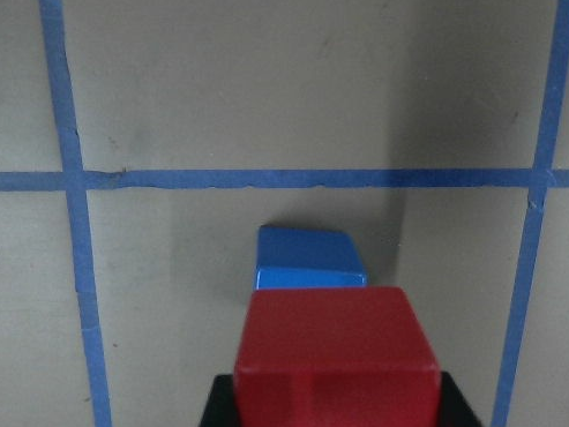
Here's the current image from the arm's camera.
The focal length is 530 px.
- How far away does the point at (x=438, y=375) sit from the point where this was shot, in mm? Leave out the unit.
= 128
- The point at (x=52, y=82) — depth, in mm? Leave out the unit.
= 252
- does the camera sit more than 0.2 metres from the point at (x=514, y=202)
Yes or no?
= yes
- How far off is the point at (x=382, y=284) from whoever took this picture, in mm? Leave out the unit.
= 294
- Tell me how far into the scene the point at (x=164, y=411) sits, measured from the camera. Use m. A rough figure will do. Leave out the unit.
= 0.32
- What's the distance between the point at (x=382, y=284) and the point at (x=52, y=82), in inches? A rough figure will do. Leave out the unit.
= 8
